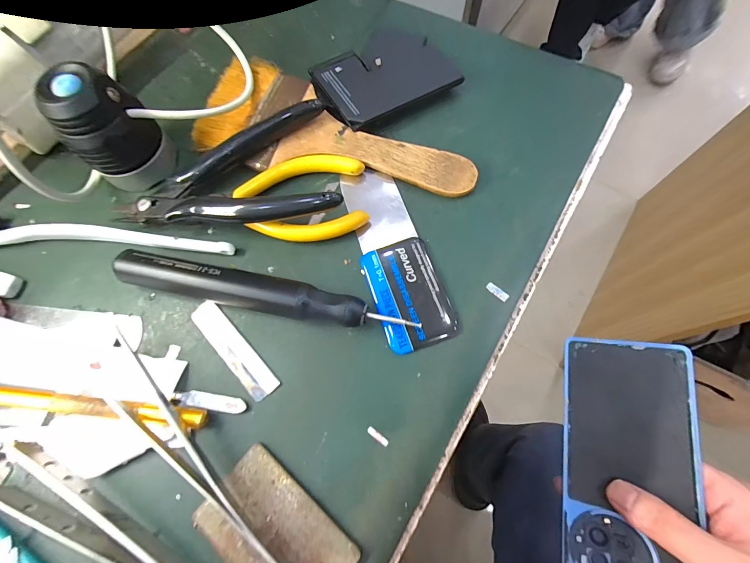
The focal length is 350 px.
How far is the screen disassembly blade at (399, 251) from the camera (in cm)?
17.8
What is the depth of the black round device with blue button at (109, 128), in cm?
17.6
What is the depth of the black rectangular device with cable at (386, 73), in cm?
21.3
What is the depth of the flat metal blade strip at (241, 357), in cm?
16.4
